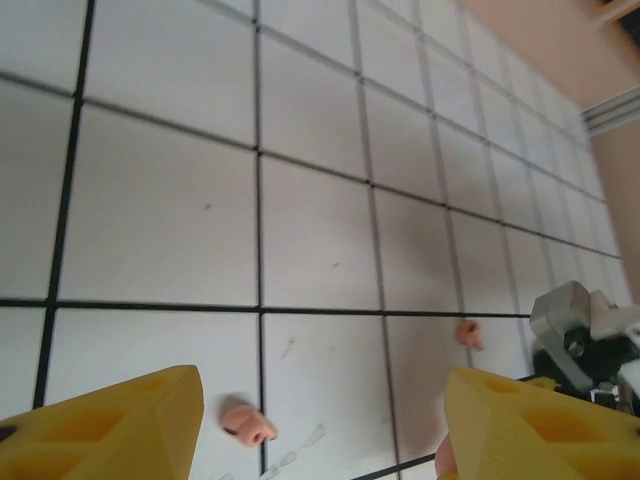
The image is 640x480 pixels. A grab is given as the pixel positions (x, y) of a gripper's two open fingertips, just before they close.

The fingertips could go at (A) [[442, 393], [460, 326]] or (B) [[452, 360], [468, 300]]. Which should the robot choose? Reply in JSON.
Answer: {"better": "B", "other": "finger_hits_object"}

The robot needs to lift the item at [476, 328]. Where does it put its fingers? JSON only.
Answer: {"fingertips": [[456, 354], [473, 316]]}

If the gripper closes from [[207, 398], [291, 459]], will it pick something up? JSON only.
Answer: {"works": false, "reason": "slips"}

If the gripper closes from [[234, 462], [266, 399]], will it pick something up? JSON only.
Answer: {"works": true}

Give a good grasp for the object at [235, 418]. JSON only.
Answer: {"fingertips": [[230, 469], [269, 393]]}

